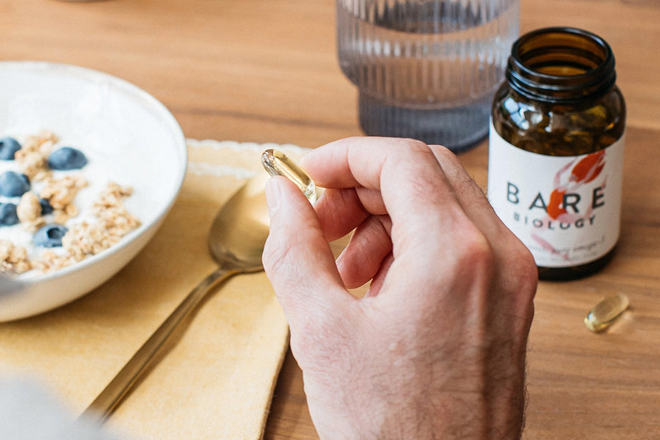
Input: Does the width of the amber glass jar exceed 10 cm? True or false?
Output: False
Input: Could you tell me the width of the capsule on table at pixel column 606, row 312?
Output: Something like 1.0 cm.
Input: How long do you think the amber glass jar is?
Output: Approximately 10.0 cm.
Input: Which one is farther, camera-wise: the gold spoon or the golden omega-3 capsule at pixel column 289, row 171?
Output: The gold spoon, I'd say.
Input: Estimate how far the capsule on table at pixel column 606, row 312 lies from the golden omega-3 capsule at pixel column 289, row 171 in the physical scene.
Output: Around 15.6 cm.
